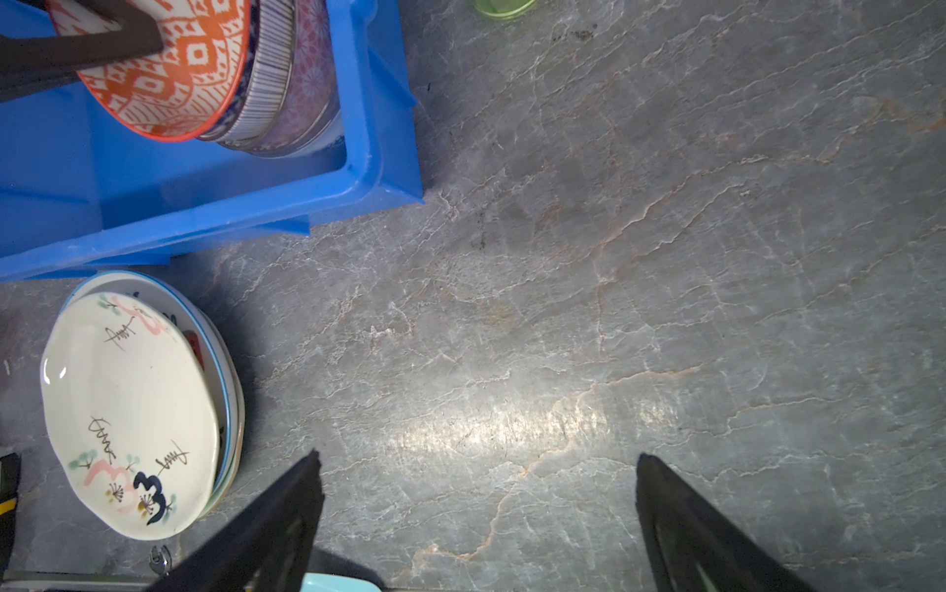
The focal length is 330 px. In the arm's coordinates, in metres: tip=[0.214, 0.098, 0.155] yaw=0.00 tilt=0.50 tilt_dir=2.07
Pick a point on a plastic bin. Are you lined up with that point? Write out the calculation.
Plastic bin: pixel (110, 198)
Spot straight below the gripper: (527, 355)
Gap right in the image ≈ -0.399 m
Gap up in the image ≈ 0.122 m
Image right, in the arm's axes = (cos(yaw), sin(yaw)) = (cos(0.00), sin(0.00)) = (1.000, 0.000)
Image up, in the arm's axes = (-sin(yaw), cos(yaw)) = (0.000, 1.000)
Move = gap right * image right + gap up * image up = -0.399 * (1.000, 0.000) + 0.122 * (0.000, 1.000) = (-0.399, 0.122) m
Goal = tip + move = (0.214, 0.098) + (-0.399, 0.122) = (-0.185, 0.220) m
Distance to move = sqrt((-0.399)^2 + 0.122^2) = 0.417 m
Lined up (within 0.02 m)? 0.417 >= 0.02, so no
